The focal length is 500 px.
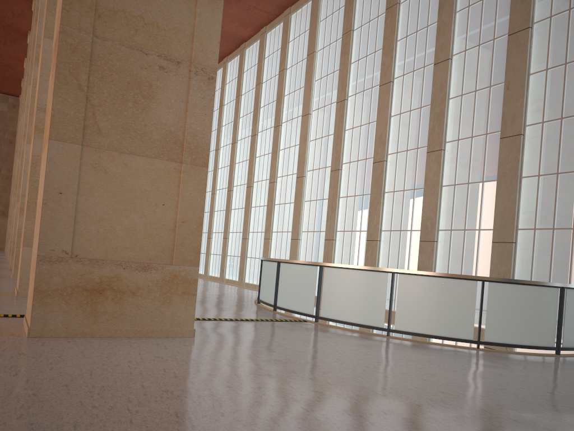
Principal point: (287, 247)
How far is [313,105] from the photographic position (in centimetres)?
2749

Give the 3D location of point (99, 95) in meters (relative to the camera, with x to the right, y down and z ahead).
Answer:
(-3.50, -2.85, 9.26)

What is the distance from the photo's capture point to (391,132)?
21687 mm

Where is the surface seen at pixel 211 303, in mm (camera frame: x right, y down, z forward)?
(-2654, 1948, 17331)

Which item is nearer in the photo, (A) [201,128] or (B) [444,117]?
(A) [201,128]

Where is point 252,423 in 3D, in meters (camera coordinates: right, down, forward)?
(-0.36, 1.85, 5.25)

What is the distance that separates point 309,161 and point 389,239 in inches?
324

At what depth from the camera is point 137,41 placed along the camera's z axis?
958 cm

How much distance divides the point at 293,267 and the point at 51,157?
8372 mm

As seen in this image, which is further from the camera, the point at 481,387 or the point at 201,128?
the point at 201,128

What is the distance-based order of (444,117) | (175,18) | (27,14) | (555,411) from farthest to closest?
(27,14)
(444,117)
(175,18)
(555,411)

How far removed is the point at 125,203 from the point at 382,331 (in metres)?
14.3

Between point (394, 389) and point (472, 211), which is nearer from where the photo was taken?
point (394, 389)

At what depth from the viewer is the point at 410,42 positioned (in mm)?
21163

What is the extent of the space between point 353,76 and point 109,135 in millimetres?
17685

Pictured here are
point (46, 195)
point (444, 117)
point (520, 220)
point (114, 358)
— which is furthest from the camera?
point (444, 117)

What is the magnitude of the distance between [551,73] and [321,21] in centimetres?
1538

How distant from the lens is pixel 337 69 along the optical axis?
2575 cm

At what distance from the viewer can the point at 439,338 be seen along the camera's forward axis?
40.1ft

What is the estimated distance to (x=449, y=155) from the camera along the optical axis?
1873cm

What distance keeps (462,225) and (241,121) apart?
72.5 ft

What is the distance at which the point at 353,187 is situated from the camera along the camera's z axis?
23.7 meters

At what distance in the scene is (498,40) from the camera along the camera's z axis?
17.3 meters
